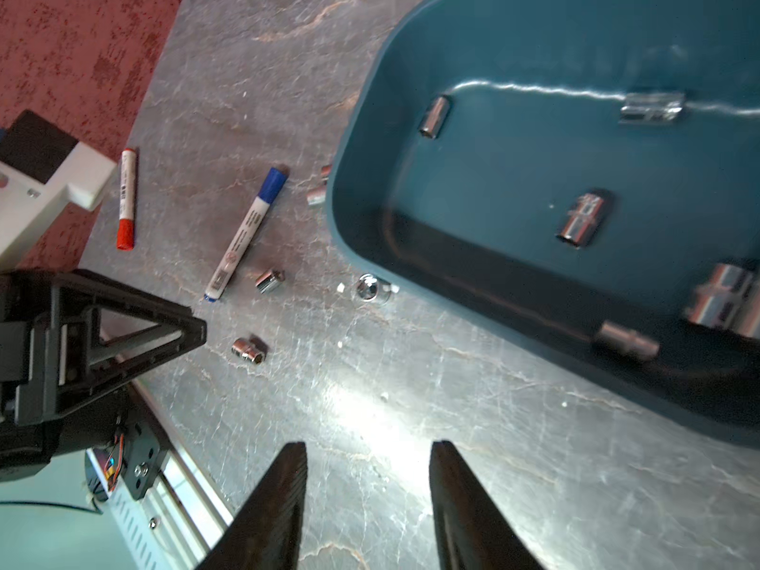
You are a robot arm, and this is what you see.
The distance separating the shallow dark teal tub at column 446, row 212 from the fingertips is 7.0 inches.
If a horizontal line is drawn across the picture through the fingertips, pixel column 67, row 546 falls below it.
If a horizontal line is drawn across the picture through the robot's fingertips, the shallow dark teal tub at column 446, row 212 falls above it.
